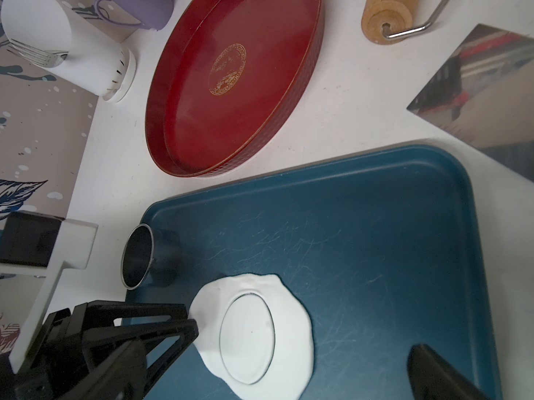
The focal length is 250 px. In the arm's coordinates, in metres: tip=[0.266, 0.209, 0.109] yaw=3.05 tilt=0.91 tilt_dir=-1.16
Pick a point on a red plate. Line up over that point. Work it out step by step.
Red plate: at (236, 66)
Going straight down, the gripper lands at: (359, 331)
Offset right in the image ≈ -0.139 m
Offset up in the image ≈ 0.290 m
Image right, in the arm's axes = (cos(yaw), sin(yaw)) = (cos(3.05), sin(3.05)) = (-0.996, 0.091)
Image up, in the arm's axes = (-sin(yaw), cos(yaw)) = (-0.091, -0.996)
Move = offset right * image right + offset up * image up = -0.139 * (-0.996, 0.091) + 0.290 * (-0.091, -0.996) = (0.112, -0.301) m
New position = tip + move = (0.266, 0.209) + (0.112, -0.301) = (0.378, -0.092) m
Distance to move = sqrt(0.112^2 + (-0.301)^2) = 0.321 m
Lined up already (within 0.02 m)? 0.321 >= 0.02, so no
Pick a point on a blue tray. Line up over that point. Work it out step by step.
Blue tray: at (362, 229)
Going straight down, the gripper lands at: (359, 331)
Offset right in the image ≈ 0.007 m
Offset up in the image ≈ 0.068 m
Image right, in the arm's axes = (cos(yaw), sin(yaw)) = (cos(3.05), sin(3.05)) = (-0.996, 0.091)
Image up, in the arm's axes = (-sin(yaw), cos(yaw)) = (-0.091, -0.996)
Move = offset right * image right + offset up * image up = 0.007 * (-0.996, 0.091) + 0.068 * (-0.091, -0.996) = (-0.013, -0.067) m
New position = tip + move = (0.266, 0.209) + (-0.013, -0.067) = (0.253, 0.142) m
Distance to move = sqrt((-0.013)^2 + (-0.067)^2) = 0.068 m
Lined up already (within 0.02 m)? 0.068 >= 0.02, so no
